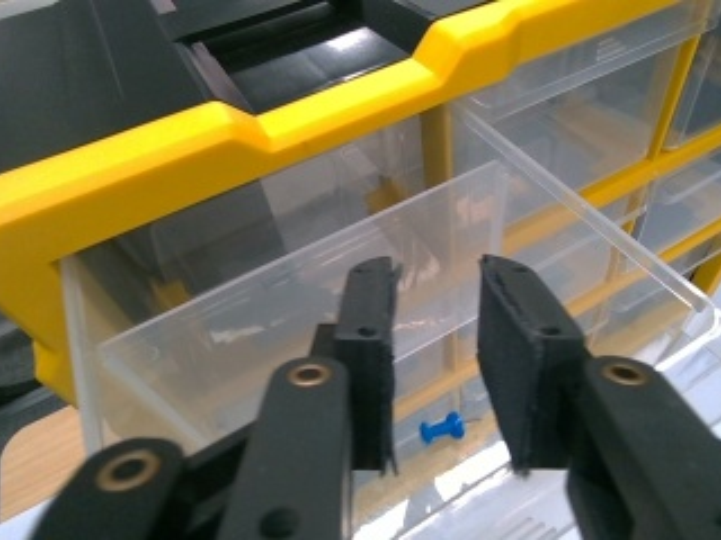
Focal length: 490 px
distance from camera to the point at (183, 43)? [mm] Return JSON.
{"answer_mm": 164}
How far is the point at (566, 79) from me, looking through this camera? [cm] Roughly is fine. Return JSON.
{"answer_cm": 16}
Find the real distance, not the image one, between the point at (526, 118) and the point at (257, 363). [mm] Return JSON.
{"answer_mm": 130}
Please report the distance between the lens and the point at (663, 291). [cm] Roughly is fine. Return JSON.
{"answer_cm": 10}
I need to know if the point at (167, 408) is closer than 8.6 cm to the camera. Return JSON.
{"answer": false}
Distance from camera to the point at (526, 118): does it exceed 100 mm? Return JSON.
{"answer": true}
